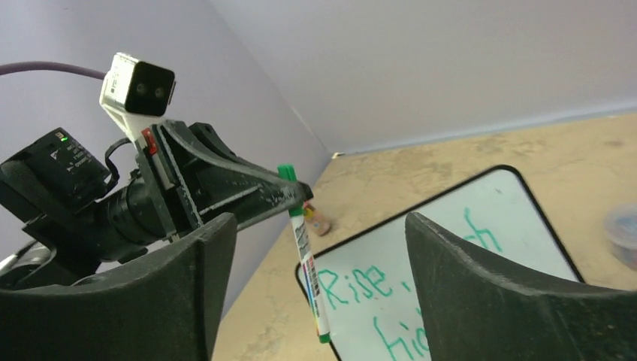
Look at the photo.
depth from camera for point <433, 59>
66.0 centimetres
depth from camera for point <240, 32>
87.9 centimetres
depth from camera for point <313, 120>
100.6 centimetres
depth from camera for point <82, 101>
65.1 centimetres
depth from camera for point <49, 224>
26.6 centimetres
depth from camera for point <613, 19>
47.4 centimetres
